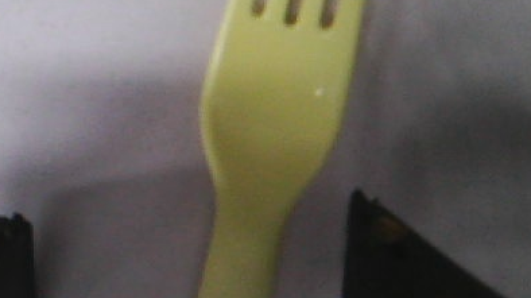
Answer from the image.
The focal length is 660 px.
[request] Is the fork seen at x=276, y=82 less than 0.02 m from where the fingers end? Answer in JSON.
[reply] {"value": false}
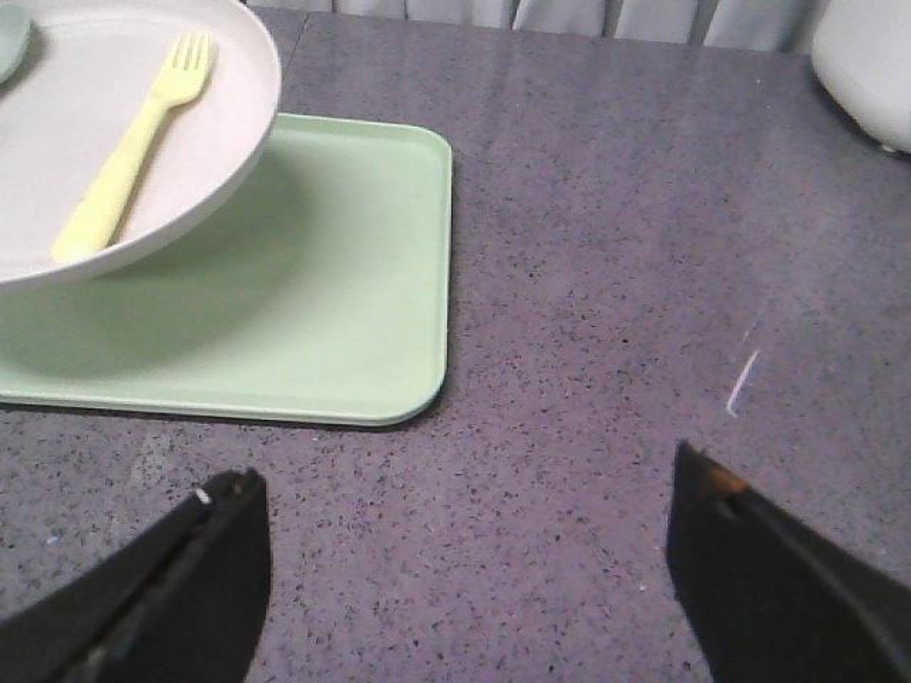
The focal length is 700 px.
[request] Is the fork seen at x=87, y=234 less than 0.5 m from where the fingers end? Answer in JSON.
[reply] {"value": true}
